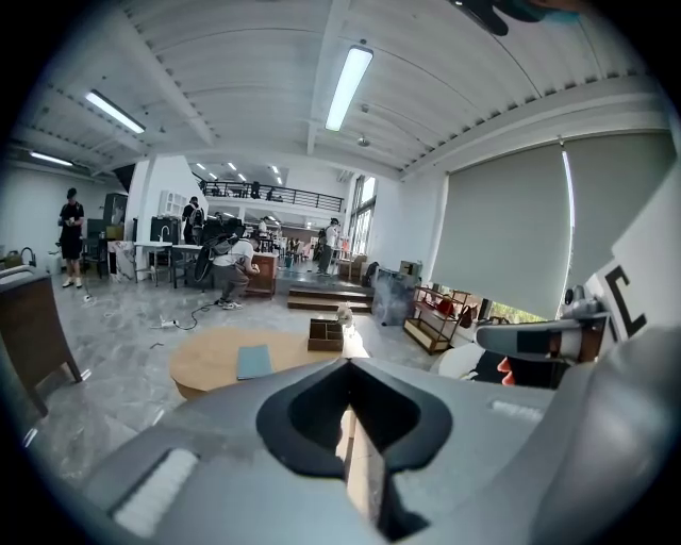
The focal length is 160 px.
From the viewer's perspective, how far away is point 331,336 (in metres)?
0.847

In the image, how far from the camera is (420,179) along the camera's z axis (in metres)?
2.338

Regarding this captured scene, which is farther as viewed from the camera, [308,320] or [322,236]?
[322,236]

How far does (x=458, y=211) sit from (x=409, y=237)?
36.01 inches

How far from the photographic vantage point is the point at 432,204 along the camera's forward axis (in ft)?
6.910

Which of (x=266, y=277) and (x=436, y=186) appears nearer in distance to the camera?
(x=436, y=186)

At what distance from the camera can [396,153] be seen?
87.82 inches

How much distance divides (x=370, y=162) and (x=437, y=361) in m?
3.185

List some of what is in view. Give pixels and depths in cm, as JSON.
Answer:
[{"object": "table", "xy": [213, 358], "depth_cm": 55.8}]

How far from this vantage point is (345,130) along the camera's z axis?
1876mm

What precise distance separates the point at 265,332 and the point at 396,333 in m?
1.689

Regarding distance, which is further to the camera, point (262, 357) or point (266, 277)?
point (266, 277)

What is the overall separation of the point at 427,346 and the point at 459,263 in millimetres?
1124

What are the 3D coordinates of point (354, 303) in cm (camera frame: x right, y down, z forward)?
(17.9, 47.4, 270.9)

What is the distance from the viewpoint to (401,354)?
5.088 feet

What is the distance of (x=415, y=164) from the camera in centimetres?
228.9

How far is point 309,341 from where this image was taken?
0.775 metres

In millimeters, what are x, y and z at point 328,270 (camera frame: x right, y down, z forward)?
(-426, -141, 4205)
